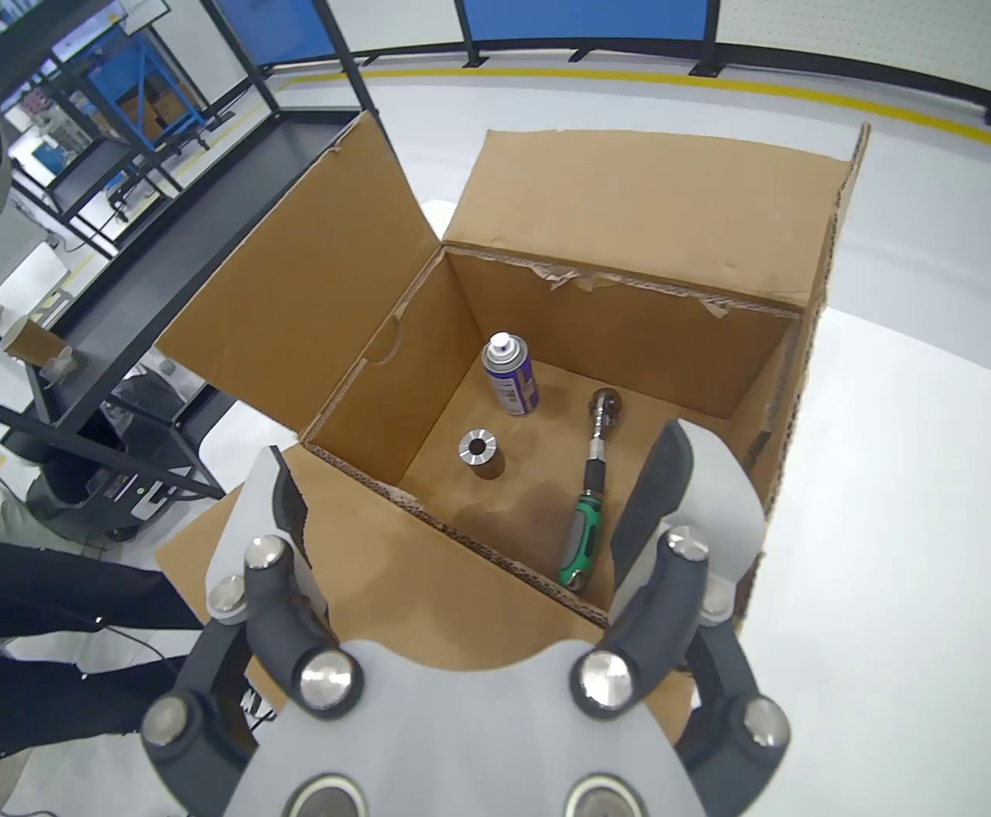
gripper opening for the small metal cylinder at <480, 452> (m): 0.036
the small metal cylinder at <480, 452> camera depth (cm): 38.4
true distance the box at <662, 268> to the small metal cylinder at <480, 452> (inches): 9.1
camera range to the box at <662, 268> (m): 0.264
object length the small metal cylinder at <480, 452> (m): 0.055
